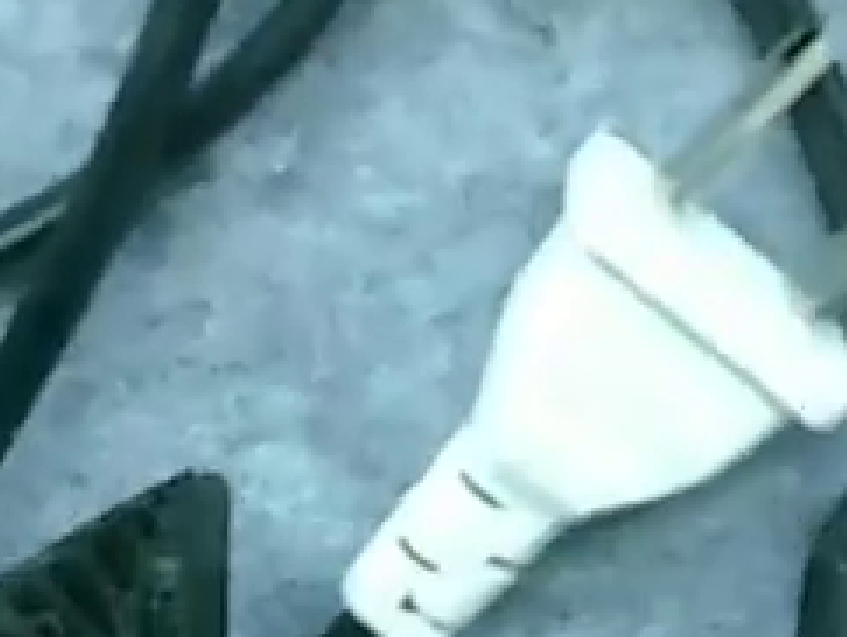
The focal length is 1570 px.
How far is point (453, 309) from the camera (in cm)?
13.5
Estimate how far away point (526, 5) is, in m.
0.13
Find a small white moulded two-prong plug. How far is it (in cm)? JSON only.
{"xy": [666, 337], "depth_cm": 12.0}
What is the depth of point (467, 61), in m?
0.13
